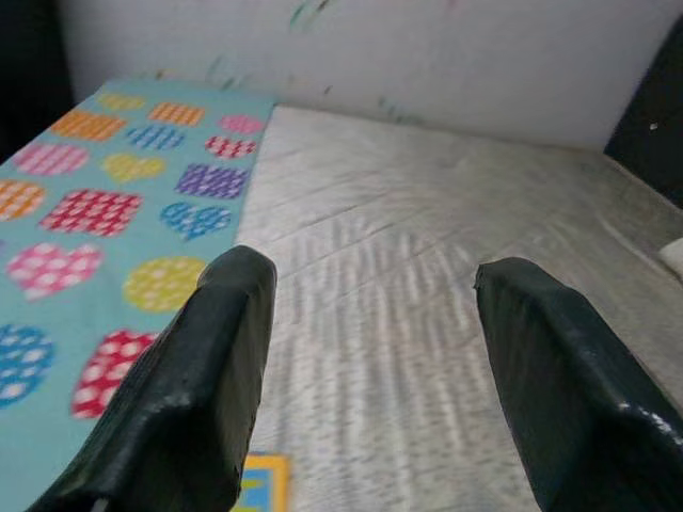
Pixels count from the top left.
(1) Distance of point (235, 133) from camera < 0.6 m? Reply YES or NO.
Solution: NO
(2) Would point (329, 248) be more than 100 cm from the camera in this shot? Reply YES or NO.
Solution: NO
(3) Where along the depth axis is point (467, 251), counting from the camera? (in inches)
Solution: 33.8 in
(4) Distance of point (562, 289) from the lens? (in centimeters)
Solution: 7.8 cm
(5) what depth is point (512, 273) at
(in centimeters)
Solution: 9.0 cm
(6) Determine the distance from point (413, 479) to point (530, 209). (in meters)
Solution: 0.797 m
